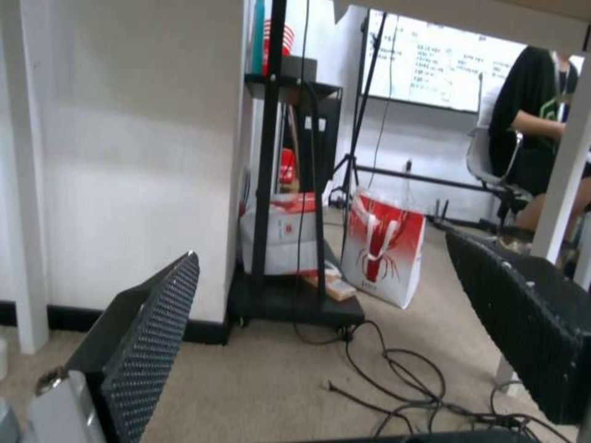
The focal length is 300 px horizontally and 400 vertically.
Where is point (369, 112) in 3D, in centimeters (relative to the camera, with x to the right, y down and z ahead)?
(69.2, -79.1, 280.4)

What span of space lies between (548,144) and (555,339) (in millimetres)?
2095

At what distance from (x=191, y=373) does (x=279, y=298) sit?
1.026ft

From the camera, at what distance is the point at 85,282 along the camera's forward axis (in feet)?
2.49

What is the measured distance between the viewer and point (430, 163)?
9.744ft

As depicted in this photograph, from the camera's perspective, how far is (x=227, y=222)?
770 millimetres

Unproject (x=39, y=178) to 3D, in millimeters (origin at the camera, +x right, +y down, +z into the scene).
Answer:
(-612, -85, 700)

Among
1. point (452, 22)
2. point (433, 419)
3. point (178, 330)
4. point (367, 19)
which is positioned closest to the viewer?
point (178, 330)

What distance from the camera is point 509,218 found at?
201.4cm

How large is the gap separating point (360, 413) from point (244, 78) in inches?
28.56

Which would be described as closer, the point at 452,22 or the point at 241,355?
the point at 452,22

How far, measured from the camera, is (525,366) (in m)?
0.08

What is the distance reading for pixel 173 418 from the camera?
0.60 m

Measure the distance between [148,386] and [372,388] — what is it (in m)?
0.78

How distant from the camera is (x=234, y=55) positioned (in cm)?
70.1

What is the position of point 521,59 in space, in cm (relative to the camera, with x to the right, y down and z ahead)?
(128.8, -71.1, 169.2)

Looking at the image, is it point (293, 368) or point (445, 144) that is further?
point (445, 144)

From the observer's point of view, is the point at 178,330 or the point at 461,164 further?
the point at 461,164

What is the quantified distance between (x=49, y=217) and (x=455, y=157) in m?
3.19

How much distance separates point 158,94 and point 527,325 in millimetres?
771

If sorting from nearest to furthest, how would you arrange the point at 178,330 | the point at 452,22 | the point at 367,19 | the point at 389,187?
the point at 178,330 < the point at 452,22 < the point at 367,19 < the point at 389,187

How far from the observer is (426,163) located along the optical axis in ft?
9.73

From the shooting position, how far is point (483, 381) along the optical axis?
0.88 metres
